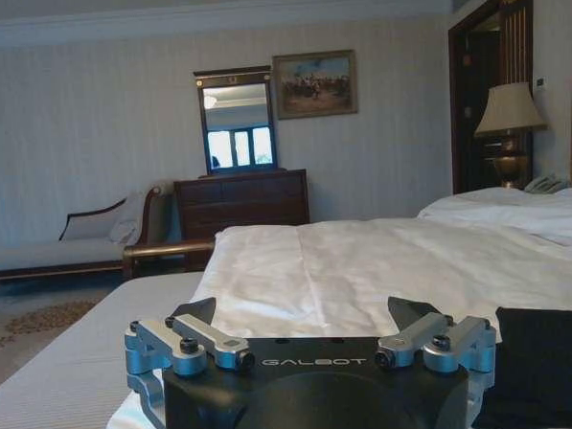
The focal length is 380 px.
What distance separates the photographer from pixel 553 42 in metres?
2.442

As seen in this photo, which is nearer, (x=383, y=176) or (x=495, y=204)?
(x=495, y=204)

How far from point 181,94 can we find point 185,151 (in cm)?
54.9

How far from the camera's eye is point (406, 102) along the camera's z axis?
12.503 feet

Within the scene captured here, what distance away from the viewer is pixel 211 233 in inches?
131.90

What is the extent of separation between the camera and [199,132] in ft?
12.113

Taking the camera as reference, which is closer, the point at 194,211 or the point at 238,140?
the point at 194,211

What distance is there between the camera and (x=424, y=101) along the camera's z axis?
150.48 inches

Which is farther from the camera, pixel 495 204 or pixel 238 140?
pixel 238 140

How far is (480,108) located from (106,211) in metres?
3.737

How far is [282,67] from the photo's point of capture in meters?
3.673

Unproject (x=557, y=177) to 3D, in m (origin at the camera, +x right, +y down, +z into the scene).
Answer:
(1.651, -0.225, 2.304)

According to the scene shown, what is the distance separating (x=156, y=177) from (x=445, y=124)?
9.693 ft

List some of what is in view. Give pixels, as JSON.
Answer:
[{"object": "black fabric", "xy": [539, 367]}]

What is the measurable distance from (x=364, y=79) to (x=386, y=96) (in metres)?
0.275

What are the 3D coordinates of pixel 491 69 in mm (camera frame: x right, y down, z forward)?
(1941, -1369, 3571)

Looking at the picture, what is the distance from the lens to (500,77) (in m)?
2.952

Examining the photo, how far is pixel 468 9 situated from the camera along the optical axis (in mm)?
3385
